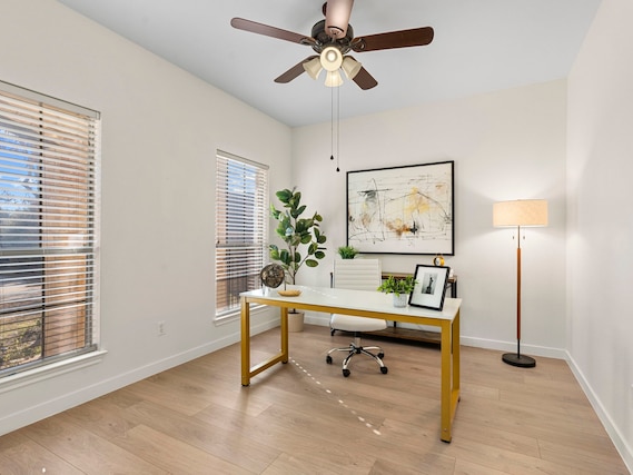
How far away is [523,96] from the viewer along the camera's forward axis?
10.8 ft

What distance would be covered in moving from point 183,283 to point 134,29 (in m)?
2.17

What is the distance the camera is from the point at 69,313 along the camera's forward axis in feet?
7.92

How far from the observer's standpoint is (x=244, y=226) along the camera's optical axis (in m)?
4.03

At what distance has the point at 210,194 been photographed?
11.4 ft

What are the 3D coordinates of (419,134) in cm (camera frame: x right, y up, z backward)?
(127, 126, -384)

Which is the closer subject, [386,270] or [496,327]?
[496,327]

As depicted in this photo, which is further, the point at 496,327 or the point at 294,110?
the point at 294,110

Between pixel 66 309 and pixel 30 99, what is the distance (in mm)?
1446

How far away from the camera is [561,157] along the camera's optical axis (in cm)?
314

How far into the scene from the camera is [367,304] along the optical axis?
2236mm

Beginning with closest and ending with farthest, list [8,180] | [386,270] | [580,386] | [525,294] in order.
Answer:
[8,180], [580,386], [525,294], [386,270]

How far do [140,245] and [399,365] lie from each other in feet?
8.47

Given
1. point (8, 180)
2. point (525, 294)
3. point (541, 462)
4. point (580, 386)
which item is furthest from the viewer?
point (525, 294)

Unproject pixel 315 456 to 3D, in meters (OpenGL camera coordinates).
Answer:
(0.00, -1.22, -1.78)

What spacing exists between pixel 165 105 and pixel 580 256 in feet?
12.9

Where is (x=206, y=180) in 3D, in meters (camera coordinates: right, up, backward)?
(-1.15, 0.60, -3.42)

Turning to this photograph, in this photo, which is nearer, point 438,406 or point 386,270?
point 438,406

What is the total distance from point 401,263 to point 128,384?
9.93 ft

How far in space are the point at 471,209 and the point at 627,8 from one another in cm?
208

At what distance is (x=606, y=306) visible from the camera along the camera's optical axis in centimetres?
201

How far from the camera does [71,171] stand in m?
2.41

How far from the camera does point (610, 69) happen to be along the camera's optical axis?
1.97 metres
